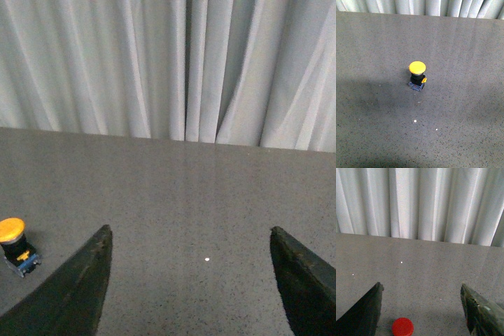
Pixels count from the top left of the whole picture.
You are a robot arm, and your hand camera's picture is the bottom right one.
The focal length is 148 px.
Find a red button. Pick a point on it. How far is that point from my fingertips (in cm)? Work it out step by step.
Where the fingertips would meet: at (419, 287), depth ~ 10.2 cm
Red button: at (402, 328), depth ~ 25.4 cm
Forward = object depth - fingertip depth = 25.4 - 10.2 = 15.2 cm
Right of the fingertips ~ -1.7 cm
Down from the fingertips ~ 10.4 cm
Straight-line distance = sqrt(forward**2 + right**2 + down**2) = sqrt(15.2**2 + (-1.7)**2 + 10.4**2) = 18.5 cm
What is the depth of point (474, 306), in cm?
7.8
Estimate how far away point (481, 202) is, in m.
0.602
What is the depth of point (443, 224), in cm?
68.7
